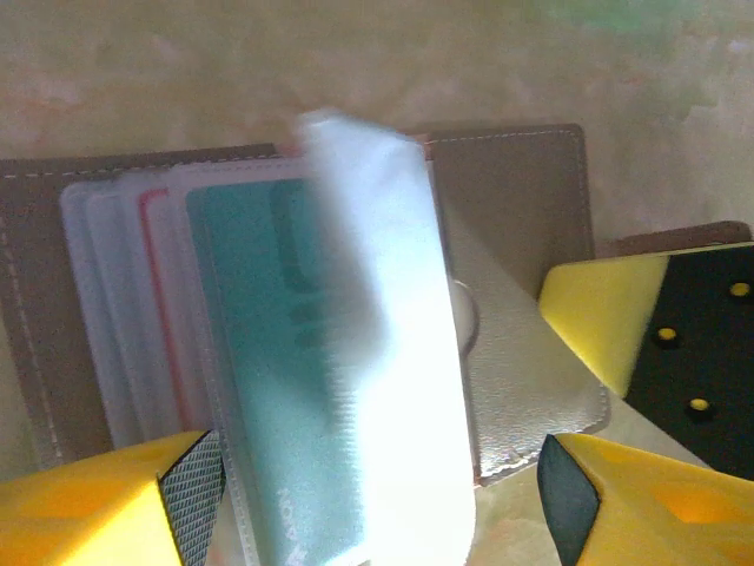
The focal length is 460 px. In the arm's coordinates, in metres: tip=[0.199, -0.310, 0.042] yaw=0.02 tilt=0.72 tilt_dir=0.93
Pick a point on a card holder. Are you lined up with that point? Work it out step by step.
Card holder: at (518, 201)
Going straight down, the gripper lands at: (359, 415)
Error right in the image ≈ 0.062 m
Error up in the image ≈ 0.058 m
Image right, in the arm's axes = (cos(yaw), sin(yaw)) = (cos(0.02), sin(0.02)) = (1.000, 0.020)
Image up, in the arm's axes = (-sin(yaw), cos(yaw)) = (-0.020, 1.000)
Move = error right · image right + error up · image up = 0.062 · (1.000, 0.020) + 0.058 · (-0.020, 1.000) = (0.061, 0.059) m
Target = tip + move = (0.199, -0.310) + (0.061, 0.059) = (0.260, -0.251) m
Distance to move = √(0.061² + 0.059²) = 0.085 m
Lined up (within 0.02 m)? 0.085 ≥ 0.02, so no
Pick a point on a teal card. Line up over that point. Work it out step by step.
Teal card: at (253, 354)
Going straight down, the gripper lands at: (359, 415)
Error right in the image ≈ -0.024 m
Error up in the image ≈ 0.014 m
Image right, in the arm's axes = (cos(yaw), sin(yaw)) = (cos(0.02), sin(0.02)) = (1.000, 0.020)
Image up, in the arm's axes = (-sin(yaw), cos(yaw)) = (-0.020, 1.000)
Move = error right · image right + error up · image up = -0.024 · (1.000, 0.020) + 0.014 · (-0.020, 1.000) = (-0.024, 0.014) m
Target = tip + move = (0.199, -0.310) + (-0.024, 0.014) = (0.175, -0.296) m
Distance to move = √((-0.024)² + 0.014²) = 0.028 m
Lined up to begin with (within 0.02 m)? 0.028 ≥ 0.02, so no
